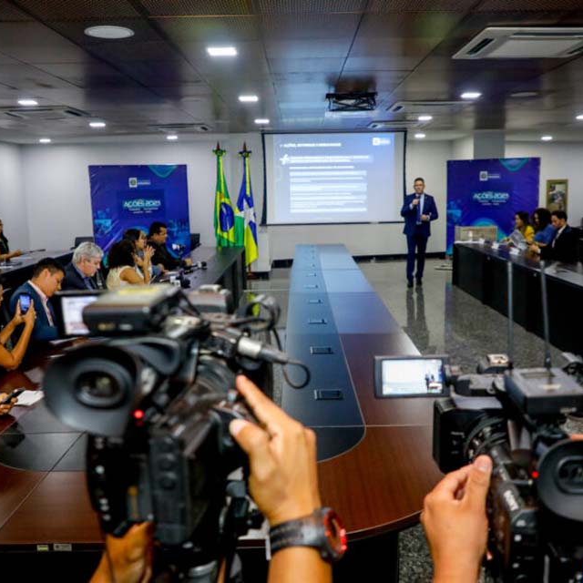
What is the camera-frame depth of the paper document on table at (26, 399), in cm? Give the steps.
Edge pixels: (16, 397), (42, 398)
Actual size across the line of sight ≈ 10.8 cm
Size in the image = √((42 − 16)² + (398 − 397)²) = 26 px
Focal length ≈ 580 px
Depth = focal length × actual size / size in the image = 580 × 10.8 / 26 = 240.9 cm
